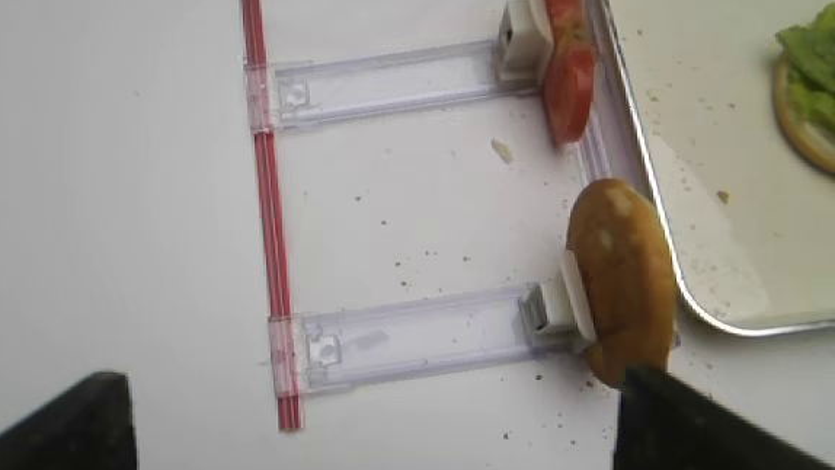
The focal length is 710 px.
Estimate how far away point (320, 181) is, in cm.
36.9
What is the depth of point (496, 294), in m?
0.347
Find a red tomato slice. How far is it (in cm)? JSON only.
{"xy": [568, 77], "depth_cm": 32.8}
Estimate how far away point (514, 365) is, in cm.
33.8
